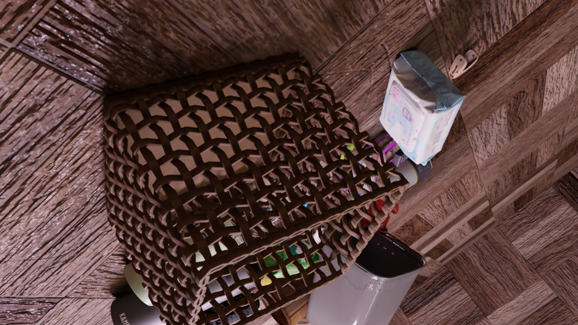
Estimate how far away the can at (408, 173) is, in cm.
111.7
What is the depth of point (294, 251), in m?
1.056
